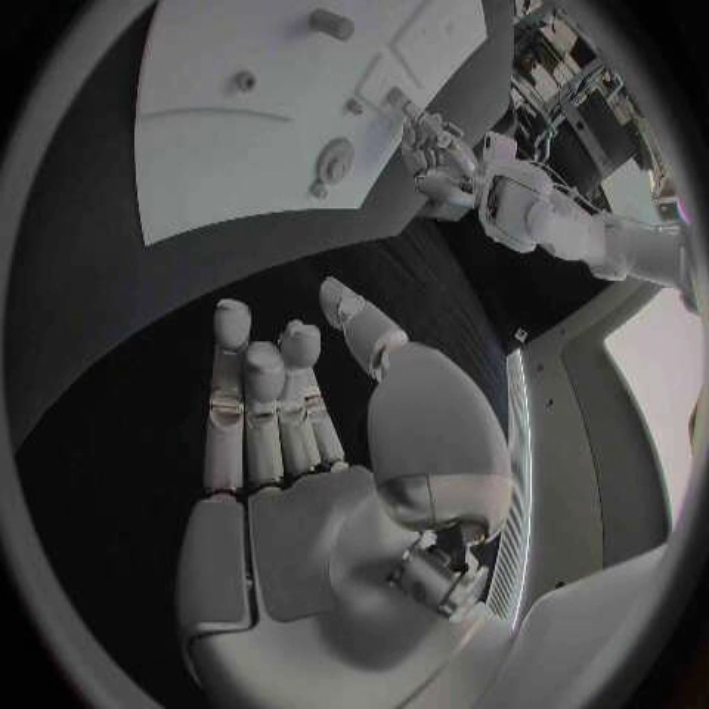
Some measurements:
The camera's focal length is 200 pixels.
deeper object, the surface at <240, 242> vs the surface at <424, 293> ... The surface at <424, 293>
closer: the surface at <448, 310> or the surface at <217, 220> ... The surface at <217, 220>
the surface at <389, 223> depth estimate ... 60.8 cm
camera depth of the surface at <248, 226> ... 23.7 cm
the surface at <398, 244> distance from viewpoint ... 137.9 cm
